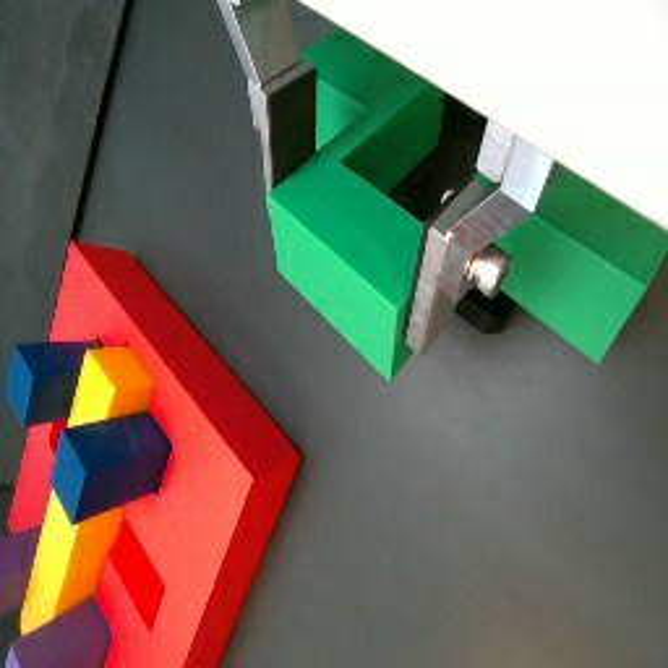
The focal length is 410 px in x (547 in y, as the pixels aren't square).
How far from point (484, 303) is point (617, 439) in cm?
7.7

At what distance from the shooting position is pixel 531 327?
209 millimetres

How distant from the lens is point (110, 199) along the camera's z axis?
0.398 metres

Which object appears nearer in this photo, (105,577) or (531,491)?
(531,491)

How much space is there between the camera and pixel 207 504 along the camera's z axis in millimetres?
254

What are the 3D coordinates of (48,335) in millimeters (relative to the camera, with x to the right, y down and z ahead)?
(-306, -1, 446)

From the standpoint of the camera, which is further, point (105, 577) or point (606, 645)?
point (105, 577)

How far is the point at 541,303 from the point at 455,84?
0.361 ft

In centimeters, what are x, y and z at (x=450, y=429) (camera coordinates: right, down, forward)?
(7.0, 3.9, 23.0)

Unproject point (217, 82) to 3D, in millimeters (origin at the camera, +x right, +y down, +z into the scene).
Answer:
(-86, -152, 322)

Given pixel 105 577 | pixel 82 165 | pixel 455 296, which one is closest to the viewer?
pixel 455 296

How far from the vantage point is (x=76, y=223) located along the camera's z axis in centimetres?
43.0

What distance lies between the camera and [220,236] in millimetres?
321

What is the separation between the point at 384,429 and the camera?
0.250m

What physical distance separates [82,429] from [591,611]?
0.285 m

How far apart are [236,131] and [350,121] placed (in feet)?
0.482

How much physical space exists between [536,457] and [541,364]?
36mm

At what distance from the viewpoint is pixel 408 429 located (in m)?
0.243

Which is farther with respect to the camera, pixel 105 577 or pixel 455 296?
pixel 105 577

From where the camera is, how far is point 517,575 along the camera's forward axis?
0.211 metres

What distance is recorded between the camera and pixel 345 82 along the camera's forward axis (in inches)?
7.81

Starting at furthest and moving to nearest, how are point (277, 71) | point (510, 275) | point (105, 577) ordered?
point (105, 577) > point (510, 275) > point (277, 71)

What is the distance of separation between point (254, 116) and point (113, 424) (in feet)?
0.609
